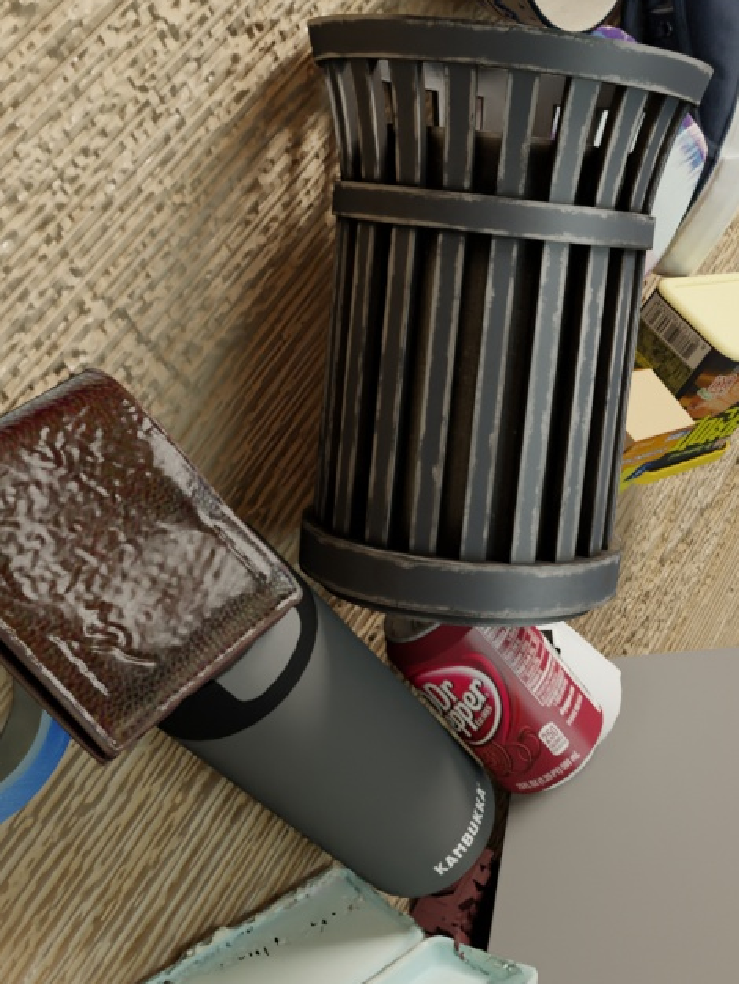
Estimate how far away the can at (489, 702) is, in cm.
70.2
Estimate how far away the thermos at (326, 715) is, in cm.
64.4
